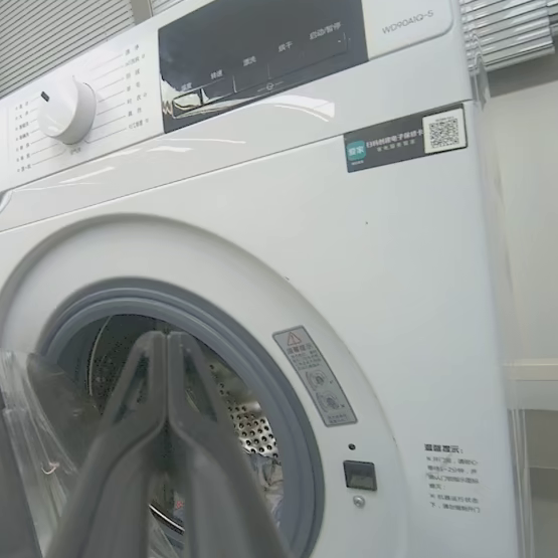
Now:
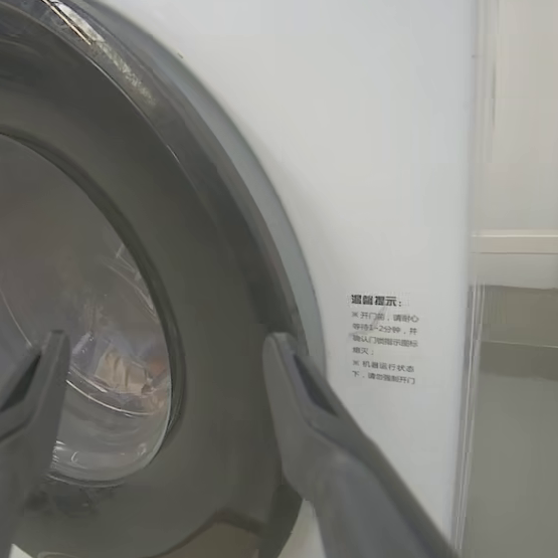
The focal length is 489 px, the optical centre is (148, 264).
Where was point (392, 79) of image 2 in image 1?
[439, 304]
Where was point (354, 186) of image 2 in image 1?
[420, 369]
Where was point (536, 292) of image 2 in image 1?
out of view
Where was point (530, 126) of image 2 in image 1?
[546, 265]
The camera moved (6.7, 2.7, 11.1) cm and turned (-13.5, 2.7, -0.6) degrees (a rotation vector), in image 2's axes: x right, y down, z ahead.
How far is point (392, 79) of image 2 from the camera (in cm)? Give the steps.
Match in image 1: (439, 304)
Lens distortion: small
With the camera's turn undone = (439, 304) rotated by (13.5, -2.7, 0.6) degrees = (411, 191)
Parallax in y = 191 - 79 = 112 px
Pixels from centre = 191 - 264 = -73 px
Depth = (focal length × move down - pixels from centre × move ahead) / parallax = (489 × 2.7 - (-73) × 11.1) / 112 = (1320.3 - (-810.3)) / 112 = 2130.6 / 112 = 19.0 cm
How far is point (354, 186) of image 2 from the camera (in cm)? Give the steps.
Match in image 1: (420, 369)
Lens distortion: small
With the camera's turn undone = (420, 369) rotated by (13.5, -2.7, 0.6) degrees = (384, 254)
Parallax in y = 254 - 186 = 68 px
Pixels from centre = 254 - 264 = -10 px
Depth = (focal length × move down - pixels from centre × move ahead) / parallax = (489 × 2.7 - (-10) × 11.1) / 68 = (1320.3 - (-111)) / 68 = 1431.3 / 68 = 21.0 cm
